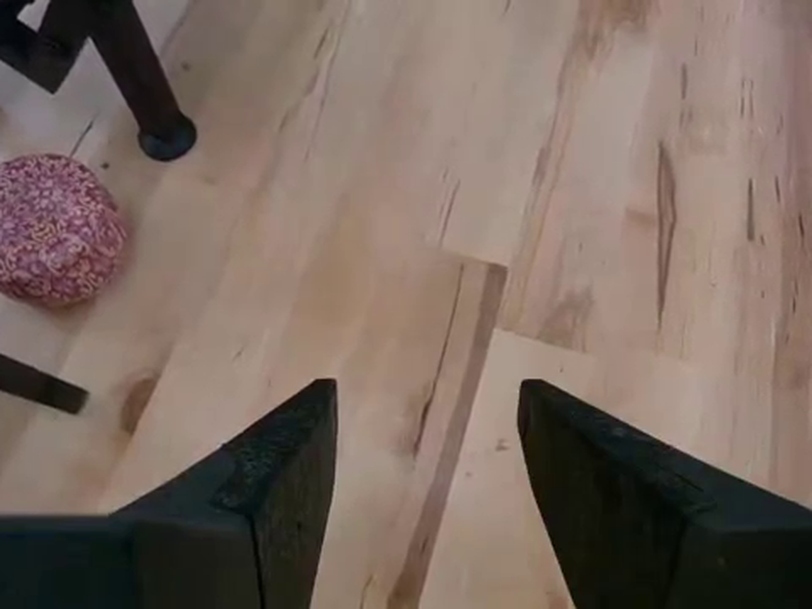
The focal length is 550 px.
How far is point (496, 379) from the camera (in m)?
0.233
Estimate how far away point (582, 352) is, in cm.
23.7
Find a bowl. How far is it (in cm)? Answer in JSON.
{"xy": [38, 229], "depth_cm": 21.8}
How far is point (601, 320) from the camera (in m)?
0.242
